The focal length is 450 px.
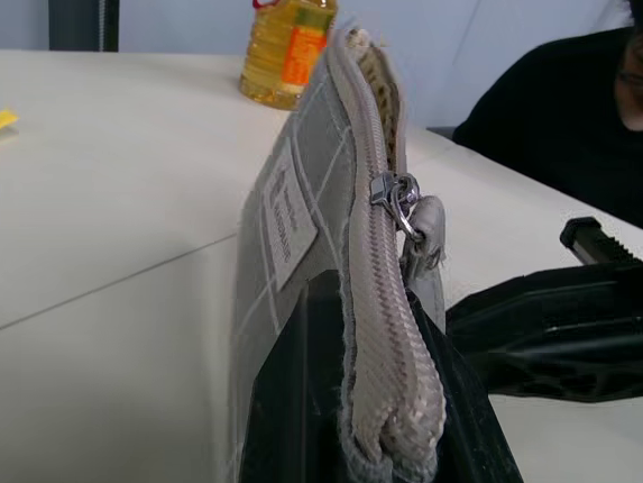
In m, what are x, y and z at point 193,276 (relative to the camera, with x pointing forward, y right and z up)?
(0.249, -0.072, -0.020)

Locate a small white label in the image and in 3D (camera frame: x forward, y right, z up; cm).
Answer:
(286, 222), at (13.7, -1.1, 0.6)

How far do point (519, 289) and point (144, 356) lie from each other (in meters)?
0.157

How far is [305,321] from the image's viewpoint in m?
0.069

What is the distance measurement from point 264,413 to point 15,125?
0.384m

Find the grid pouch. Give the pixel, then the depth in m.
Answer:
(309, 199), 0.129 m

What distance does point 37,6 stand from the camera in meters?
0.790

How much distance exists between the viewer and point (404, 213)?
82 mm

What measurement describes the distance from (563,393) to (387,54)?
107 mm

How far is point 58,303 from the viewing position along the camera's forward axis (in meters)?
0.206

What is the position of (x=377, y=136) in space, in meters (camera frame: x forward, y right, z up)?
(0.106, 0.013, 0.025)

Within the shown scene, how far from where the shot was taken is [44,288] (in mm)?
212

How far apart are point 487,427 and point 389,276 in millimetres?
25

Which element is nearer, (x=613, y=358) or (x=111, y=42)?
(x=613, y=358)

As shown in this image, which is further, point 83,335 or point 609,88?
point 609,88

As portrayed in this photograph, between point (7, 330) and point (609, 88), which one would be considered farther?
point (609, 88)

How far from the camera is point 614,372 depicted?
0.111 m

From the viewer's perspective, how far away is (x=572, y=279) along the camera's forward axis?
0.115 m

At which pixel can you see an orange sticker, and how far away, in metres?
[303,49], 0.541 metres

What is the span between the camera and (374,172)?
94mm
